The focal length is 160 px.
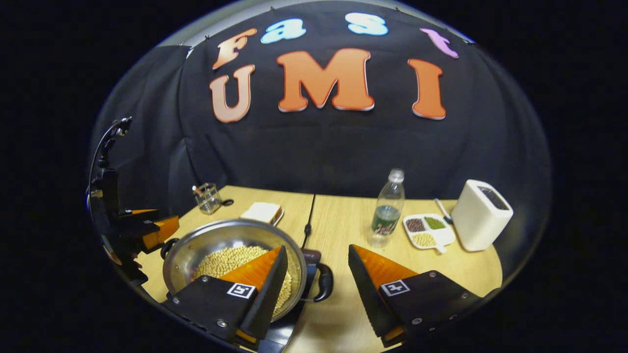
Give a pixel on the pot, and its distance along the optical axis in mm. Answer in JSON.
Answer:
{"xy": [220, 237], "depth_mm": 265}

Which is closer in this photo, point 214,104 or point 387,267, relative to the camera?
point 387,267

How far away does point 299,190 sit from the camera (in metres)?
0.720

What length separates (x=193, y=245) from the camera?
0.220 meters

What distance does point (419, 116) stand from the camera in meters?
0.487

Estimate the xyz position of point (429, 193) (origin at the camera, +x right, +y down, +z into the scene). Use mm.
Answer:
(572, 90, 625)

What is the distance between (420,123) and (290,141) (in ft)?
1.796

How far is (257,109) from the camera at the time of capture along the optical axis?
0.551 meters

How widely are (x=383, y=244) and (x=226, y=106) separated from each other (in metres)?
0.804

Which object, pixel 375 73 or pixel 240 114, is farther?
pixel 240 114

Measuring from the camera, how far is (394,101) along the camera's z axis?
48.7 cm

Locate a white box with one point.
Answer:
(481, 215)

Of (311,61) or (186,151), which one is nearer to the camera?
(311,61)

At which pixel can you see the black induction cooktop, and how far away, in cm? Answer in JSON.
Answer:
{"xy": [309, 256], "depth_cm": 31.1}

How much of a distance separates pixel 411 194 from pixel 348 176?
0.332m

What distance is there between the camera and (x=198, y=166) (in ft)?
2.237

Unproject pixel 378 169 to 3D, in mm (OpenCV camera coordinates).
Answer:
(271, -36, 625)

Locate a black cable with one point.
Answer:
(308, 226)

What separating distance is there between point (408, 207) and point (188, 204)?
1187 millimetres

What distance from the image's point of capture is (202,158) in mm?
661

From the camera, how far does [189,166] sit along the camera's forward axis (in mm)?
684

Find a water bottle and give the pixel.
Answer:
(387, 207)
